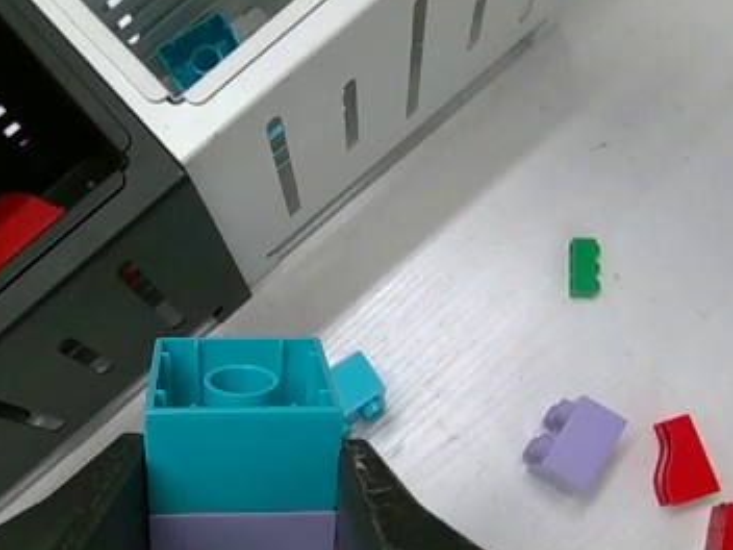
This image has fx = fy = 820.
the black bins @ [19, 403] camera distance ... 26.4 cm
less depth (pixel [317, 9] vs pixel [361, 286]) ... pixel [317, 9]
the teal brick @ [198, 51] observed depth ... 34.3 cm
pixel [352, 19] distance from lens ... 25.0 cm
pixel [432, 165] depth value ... 37.7 cm
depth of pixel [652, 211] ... 37.0 cm
